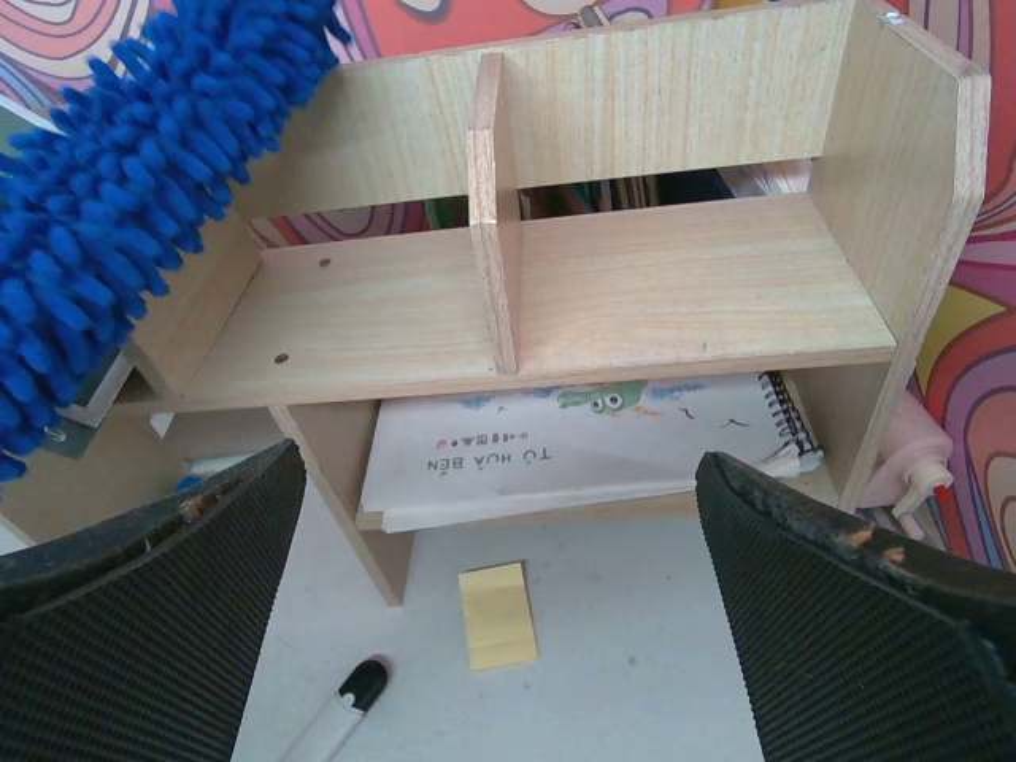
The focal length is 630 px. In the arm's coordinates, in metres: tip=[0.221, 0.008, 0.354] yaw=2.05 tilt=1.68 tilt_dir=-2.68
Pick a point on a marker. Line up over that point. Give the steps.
Marker: pixel (342, 707)
Going straight down, the gripper lands at: (545, 646)
Gap right in the picture ~ -0.168 m
Gap up in the picture ~ 0.066 m, ignoring height (the point only appears below the landing spot because of the viewpoint)
Picture right, in the arm's axes = (cos(yaw), sin(yaw)) = (cos(2.05), sin(2.05)) = (-0.461, 0.887)
Picture up, in the arm's axes = (-sin(yaw), cos(yaw)) = (-0.887, -0.461)
Move = gap right * picture right + gap up * picture up = -0.168 * (-0.461, 0.887) + 0.066 * (-0.887, -0.461) = (0.019, -0.179) m
Goal = tip + move = (0.221, 0.008) + (0.019, -0.179) = (0.240, -0.171) m
Length of the move = sqrt(0.019**2 + (-0.179)**2) = 0.180 m
Lined up to begin with (within 0.02 m)? 0.180 >= 0.02, so no
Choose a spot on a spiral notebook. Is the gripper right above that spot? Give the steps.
Spiral notebook: pixel (588, 453)
Going straight down, the gripper lands at: (545, 646)
Gap right in the picture ~ 0.023 m
Gap up in the picture ~ 0.174 m
Picture right, in the arm's axes = (cos(yaw), sin(yaw)) = (cos(2.05), sin(2.05)) = (-0.461, 0.887)
Picture up, in the arm's axes = (-sin(yaw), cos(yaw)) = (-0.887, -0.461)
Move = gap right * picture right + gap up * picture up = 0.023 * (-0.461, 0.887) + 0.174 * (-0.887, -0.461) = (-0.165, -0.060) m
Goal = tip + move = (0.221, 0.008) + (-0.165, -0.060) = (0.056, -0.052) m
Length of the move = sqrt((-0.165)**2 + (-0.060)**2) = 0.176 m
Lined up (within 0.02 m)? 0.176 >= 0.02, so no
